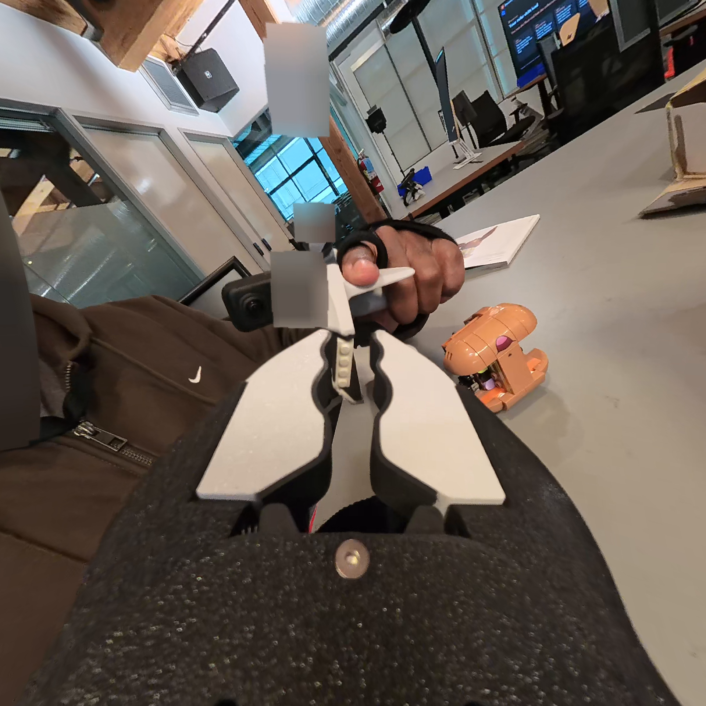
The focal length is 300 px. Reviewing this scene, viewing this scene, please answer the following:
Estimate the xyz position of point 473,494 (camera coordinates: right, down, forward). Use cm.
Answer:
(2.6, 3.1, 6.5)

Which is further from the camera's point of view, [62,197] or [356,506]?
[62,197]

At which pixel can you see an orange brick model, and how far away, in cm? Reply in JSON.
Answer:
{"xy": [496, 355], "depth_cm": 17.7}

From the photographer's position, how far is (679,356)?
0.563ft

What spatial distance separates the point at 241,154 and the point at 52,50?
9.032 feet

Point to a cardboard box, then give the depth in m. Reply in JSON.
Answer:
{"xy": [684, 134], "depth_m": 0.278}

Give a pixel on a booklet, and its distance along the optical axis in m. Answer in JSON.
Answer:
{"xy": [496, 241], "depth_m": 0.429}

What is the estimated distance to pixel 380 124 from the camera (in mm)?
4831

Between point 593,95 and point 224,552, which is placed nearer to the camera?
point 224,552

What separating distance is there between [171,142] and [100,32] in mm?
822

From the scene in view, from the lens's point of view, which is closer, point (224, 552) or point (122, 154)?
point (224, 552)

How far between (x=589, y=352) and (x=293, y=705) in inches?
9.77

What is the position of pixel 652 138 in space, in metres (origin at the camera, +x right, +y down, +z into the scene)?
(0.424, -0.303, 0.419)

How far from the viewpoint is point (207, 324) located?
0.381 metres

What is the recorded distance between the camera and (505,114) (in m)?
4.380

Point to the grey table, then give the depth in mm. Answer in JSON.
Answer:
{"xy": [611, 458], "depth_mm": 152}

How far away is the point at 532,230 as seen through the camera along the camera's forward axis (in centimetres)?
41.2

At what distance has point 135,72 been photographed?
2756 mm

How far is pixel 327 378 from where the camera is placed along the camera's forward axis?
0.335 feet

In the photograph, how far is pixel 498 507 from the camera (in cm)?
6.2

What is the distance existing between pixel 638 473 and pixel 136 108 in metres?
3.805
